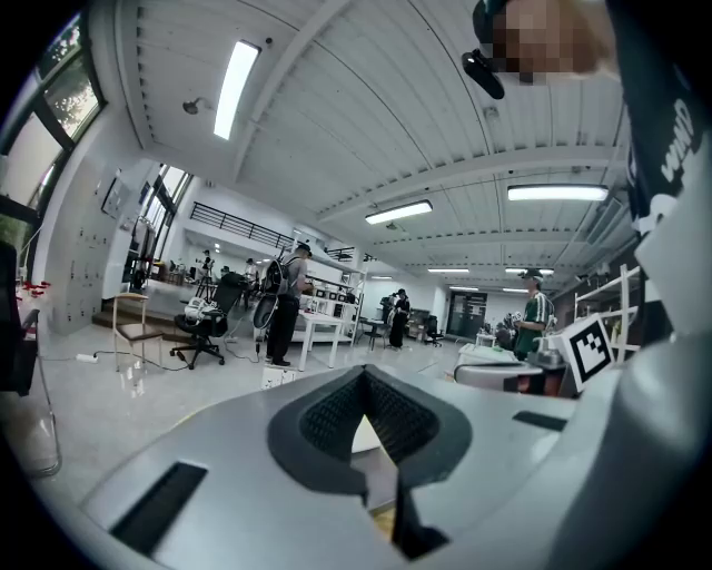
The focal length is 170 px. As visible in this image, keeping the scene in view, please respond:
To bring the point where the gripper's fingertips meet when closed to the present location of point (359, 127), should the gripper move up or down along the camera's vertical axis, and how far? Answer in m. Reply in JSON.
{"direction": "up", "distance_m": 1.817}

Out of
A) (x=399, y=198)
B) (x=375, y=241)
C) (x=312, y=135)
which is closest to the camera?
(x=312, y=135)

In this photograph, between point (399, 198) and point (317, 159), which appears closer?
point (317, 159)

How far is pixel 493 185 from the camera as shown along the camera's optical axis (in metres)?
1.736

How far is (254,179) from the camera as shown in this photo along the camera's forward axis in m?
2.665

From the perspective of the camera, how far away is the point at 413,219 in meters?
3.234

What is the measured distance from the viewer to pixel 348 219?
12.494ft

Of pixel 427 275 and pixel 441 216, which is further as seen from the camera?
pixel 427 275

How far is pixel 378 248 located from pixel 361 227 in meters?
1.037

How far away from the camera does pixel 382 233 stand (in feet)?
13.682

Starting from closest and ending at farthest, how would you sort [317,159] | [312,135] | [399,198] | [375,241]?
1. [312,135]
2. [317,159]
3. [399,198]
4. [375,241]

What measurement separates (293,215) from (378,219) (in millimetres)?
1906

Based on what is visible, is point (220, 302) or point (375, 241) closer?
point (220, 302)

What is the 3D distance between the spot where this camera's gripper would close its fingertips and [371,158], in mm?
2512

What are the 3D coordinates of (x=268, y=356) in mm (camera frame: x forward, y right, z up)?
(2222, -1320, -1085)

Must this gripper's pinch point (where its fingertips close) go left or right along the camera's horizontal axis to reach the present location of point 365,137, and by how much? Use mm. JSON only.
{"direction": "right", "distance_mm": 88}

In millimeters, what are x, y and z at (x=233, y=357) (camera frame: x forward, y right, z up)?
(1877, -1693, -1008)

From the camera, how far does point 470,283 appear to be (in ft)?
17.012

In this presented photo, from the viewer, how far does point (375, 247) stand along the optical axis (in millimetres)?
4846

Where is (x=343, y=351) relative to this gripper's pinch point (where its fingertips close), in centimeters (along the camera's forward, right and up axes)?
(331.4, -30.7, -137.7)

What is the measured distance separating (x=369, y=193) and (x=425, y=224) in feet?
4.681

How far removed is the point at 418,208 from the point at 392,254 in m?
2.942

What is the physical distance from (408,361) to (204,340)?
3772 mm

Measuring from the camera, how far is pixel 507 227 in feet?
8.135

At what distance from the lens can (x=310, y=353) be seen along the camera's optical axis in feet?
9.562

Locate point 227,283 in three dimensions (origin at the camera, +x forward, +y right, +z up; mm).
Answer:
(2000, -1806, 12)

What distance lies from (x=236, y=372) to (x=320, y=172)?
9.972 ft
